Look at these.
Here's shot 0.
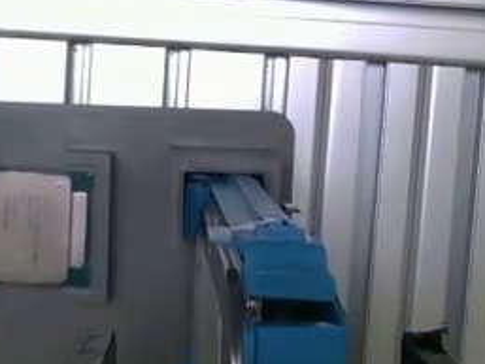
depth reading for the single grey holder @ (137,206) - 289 millimeters
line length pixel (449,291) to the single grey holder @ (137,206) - 133 millimeters
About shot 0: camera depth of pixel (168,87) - 293 millimeters
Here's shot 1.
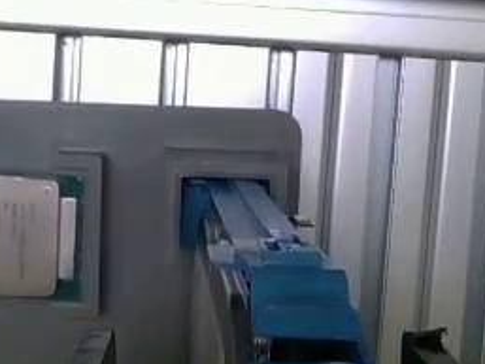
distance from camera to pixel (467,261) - 288 millimeters
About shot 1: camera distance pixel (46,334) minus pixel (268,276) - 143 millimeters
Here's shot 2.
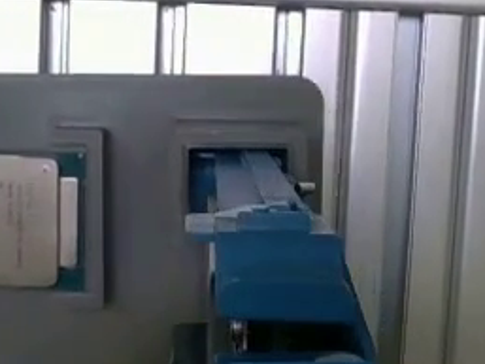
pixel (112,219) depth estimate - 243 millimeters
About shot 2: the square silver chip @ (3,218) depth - 231 millimeters
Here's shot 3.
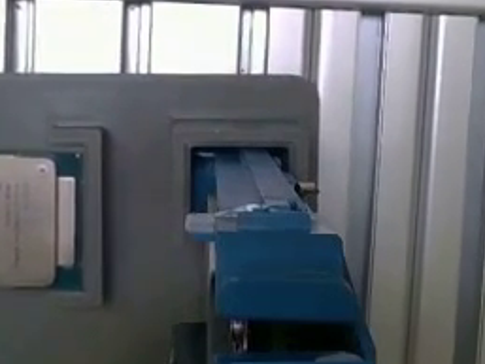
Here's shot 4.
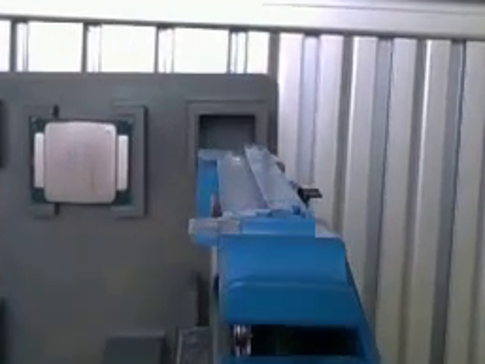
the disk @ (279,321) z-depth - 103 millimeters
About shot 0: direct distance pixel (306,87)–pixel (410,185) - 58 millimeters
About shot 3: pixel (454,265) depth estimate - 265 millimeters
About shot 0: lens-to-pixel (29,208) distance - 275 millimeters
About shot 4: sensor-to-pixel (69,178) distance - 380 millimeters
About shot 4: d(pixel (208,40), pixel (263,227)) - 287 millimeters
